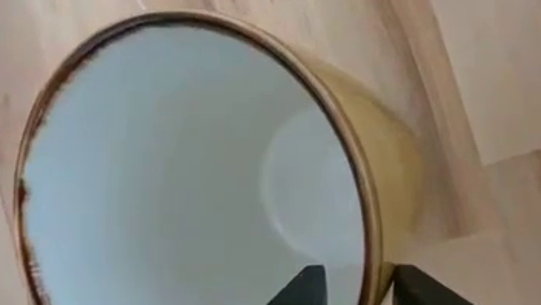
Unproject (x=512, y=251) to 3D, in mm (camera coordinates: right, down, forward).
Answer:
(107, 44, 208)

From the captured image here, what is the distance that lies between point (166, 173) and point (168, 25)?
0.148 ft

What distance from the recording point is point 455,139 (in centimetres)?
22.0

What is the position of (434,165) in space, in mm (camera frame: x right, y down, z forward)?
(75, 6, 222)

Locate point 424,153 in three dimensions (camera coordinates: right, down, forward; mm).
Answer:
(71, 0, 223)

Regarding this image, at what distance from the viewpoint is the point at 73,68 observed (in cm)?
11.8

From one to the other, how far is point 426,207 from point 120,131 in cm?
14.3

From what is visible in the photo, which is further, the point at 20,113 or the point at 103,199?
the point at 20,113

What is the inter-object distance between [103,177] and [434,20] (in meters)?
0.17

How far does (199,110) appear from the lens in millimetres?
142

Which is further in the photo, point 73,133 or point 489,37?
point 489,37

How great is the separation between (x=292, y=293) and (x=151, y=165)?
2.76 inches

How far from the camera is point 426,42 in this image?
0.749 feet

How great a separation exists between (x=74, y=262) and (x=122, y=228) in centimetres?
1.5

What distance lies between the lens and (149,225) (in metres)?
0.14

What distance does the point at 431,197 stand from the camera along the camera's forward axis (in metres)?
0.22

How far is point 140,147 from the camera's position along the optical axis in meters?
0.14

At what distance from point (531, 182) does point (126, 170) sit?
16.9 centimetres

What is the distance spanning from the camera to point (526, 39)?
0.21m

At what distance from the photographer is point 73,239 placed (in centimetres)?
13.0

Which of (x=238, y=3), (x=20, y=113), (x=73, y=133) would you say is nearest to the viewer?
(x=73, y=133)

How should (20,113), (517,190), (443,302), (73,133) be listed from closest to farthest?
(443,302)
(73,133)
(517,190)
(20,113)
